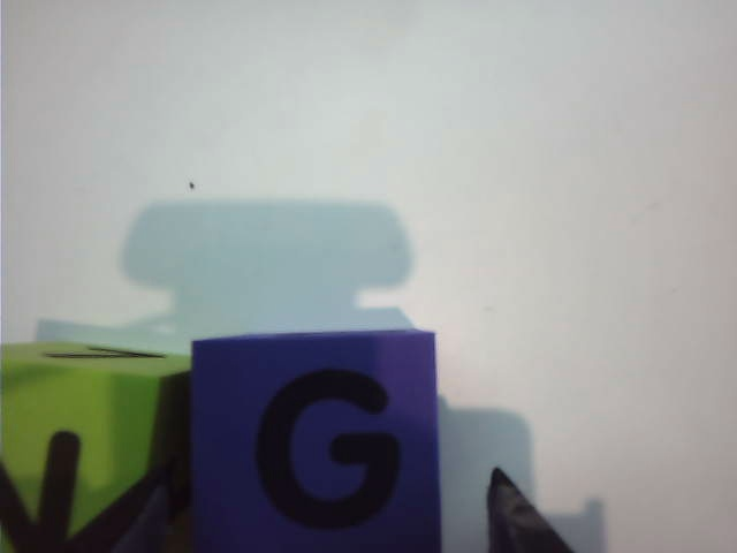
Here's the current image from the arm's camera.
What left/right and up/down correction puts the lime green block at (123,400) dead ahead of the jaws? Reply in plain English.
Lining the jaws up with the lime green block at (123,400) requires a translation of 4.2 centimeters left and 0.7 centimeters up.
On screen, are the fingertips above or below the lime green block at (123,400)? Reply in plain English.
In the photo, the fingertips are below the lime green block at (123,400).
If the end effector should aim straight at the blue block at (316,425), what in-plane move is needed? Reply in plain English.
For the TCP to aim directly at the blue block at (316,425), the required in-plane correction is 0.2 centimeters left and 0.9 centimeters up.
